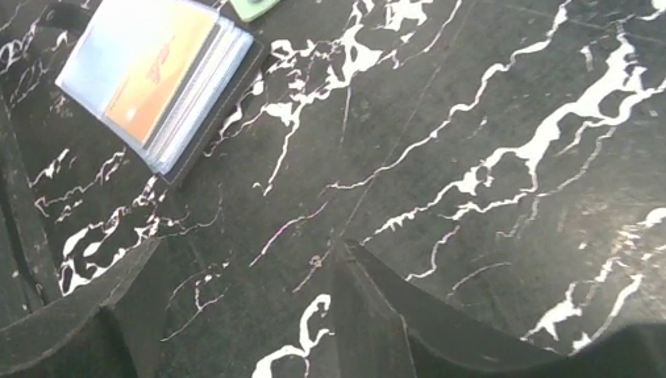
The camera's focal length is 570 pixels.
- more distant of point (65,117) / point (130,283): point (65,117)
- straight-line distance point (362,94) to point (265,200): 7.6 cm
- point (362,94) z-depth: 29.8 cm
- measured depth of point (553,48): 26.4 cm
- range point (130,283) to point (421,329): 5.3 cm
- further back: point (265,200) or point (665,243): point (265,200)
